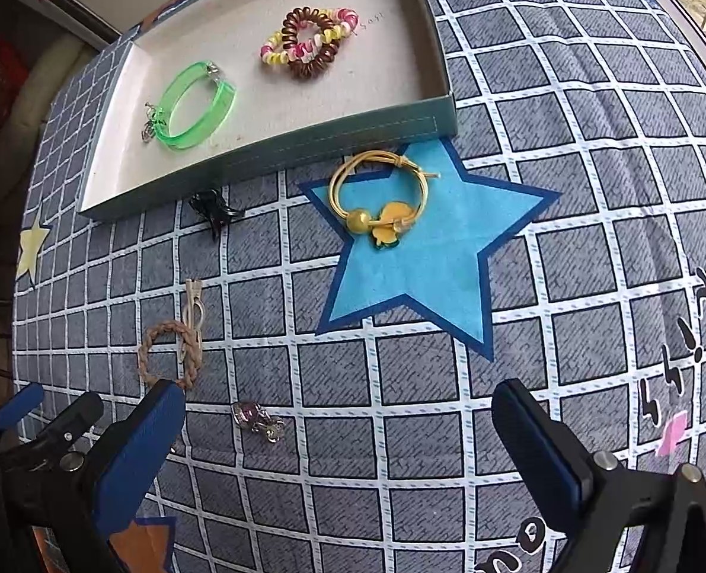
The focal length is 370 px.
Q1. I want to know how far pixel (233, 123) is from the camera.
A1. The depth is 22.7 centimetres.

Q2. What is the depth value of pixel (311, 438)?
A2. About 18.1 centimetres.

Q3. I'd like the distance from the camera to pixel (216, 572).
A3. Estimated at 18.7 centimetres.

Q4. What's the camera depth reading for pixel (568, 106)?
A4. The depth is 15.8 centimetres.

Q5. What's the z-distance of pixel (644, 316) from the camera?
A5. Approximately 13.5 centimetres.

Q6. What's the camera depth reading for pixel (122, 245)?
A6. It's about 25.5 centimetres away.

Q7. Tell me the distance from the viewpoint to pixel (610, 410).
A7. Maybe 13.5 centimetres.

